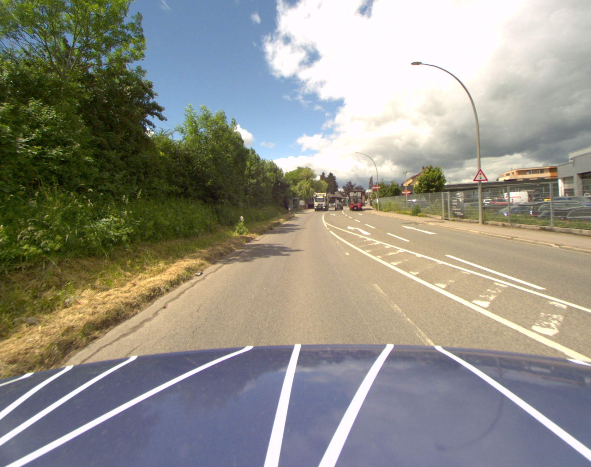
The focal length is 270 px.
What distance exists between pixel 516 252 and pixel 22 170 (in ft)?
43.4

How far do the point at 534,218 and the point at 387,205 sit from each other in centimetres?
2812

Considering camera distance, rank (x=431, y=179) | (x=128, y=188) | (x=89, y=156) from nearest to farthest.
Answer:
(x=89, y=156)
(x=128, y=188)
(x=431, y=179)

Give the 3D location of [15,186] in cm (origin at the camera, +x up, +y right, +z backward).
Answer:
(97, -568, -555)

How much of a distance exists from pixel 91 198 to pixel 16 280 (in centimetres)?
374

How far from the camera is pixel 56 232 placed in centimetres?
541

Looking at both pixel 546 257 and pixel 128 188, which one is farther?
pixel 128 188

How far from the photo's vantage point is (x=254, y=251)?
1005cm

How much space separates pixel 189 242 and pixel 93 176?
3792 mm

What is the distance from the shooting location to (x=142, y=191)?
9.73 metres

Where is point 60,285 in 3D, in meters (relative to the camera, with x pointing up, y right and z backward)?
(-0.87, -4.04, -4.85)

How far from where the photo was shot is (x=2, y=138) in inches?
207

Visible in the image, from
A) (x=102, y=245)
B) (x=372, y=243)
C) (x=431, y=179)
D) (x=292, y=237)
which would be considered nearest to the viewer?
(x=102, y=245)

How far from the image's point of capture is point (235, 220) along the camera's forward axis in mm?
16572

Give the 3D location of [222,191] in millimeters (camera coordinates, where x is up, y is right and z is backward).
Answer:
(2364, -3992, -14957)

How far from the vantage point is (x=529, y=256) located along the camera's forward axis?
8.04 m

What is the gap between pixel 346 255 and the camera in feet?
28.7

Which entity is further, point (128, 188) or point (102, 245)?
point (128, 188)

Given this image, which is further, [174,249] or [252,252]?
[252,252]

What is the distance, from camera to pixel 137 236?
7.50m

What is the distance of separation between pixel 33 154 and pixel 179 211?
579 centimetres

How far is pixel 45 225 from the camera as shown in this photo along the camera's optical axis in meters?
5.12

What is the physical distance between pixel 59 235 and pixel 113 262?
121 centimetres
